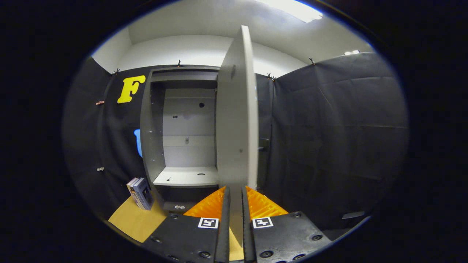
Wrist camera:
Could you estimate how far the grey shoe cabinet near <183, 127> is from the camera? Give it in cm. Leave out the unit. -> 70.4
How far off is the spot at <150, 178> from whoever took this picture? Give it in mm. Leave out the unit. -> 388
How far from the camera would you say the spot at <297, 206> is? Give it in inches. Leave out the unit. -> 33.0
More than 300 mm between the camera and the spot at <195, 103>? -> Yes.
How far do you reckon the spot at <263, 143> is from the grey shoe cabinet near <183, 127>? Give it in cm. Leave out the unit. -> 84.0
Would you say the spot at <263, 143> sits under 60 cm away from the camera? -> No.
